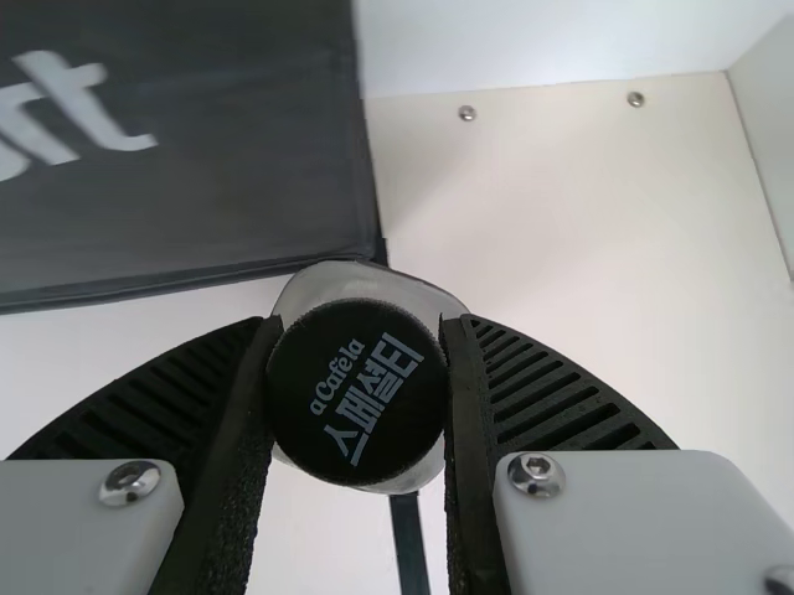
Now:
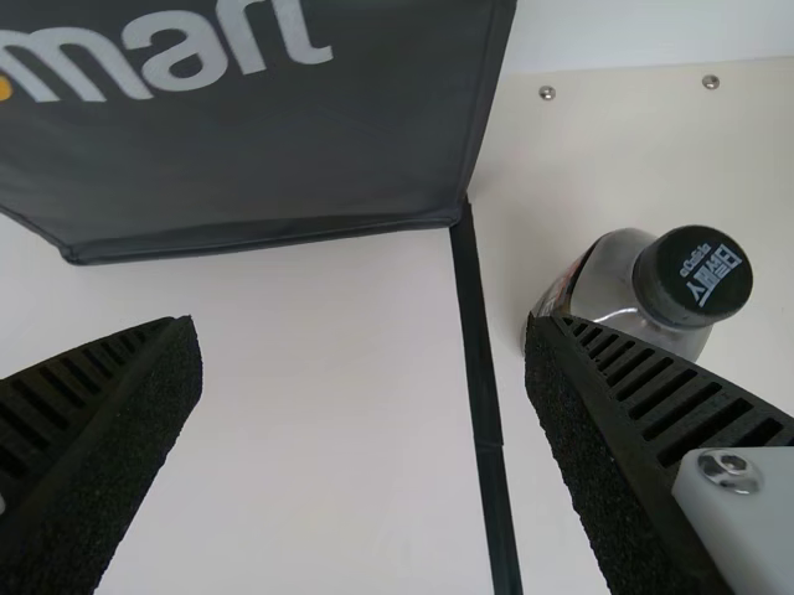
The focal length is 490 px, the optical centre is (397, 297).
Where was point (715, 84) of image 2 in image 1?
[640, 102]
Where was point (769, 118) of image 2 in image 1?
[693, 137]
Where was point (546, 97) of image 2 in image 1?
[466, 118]
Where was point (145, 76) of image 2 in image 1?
out of view
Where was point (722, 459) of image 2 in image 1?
on the gripper
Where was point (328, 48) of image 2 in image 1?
[146, 137]
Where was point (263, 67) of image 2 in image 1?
[76, 157]
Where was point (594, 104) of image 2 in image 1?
[517, 125]
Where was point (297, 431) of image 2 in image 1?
hidden
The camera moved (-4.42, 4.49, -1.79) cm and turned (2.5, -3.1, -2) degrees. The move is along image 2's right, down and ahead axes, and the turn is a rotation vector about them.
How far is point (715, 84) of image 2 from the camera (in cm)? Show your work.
Match in image 1: (640, 102)
Lens distortion: small
Corrected for the turn = (640, 102) rotated by (-2.5, 3.1, 2) degrees = (676, 130)
Disparity in y = 130 - 84 = 46 px
Pixels from centre = 130 - 297 = -167 px
Depth = (focal length * move down - pixels from centre * move ahead) / disparity = (490 * 4.49 - (-167) * (-1.79)) / 46 = (2200.1 - 298.93) / 46 = 1901.17 / 46 = 41.3 cm
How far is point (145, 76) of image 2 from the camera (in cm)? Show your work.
Match in image 1: out of view, so can't triangulate
Depth: about 17.5 cm
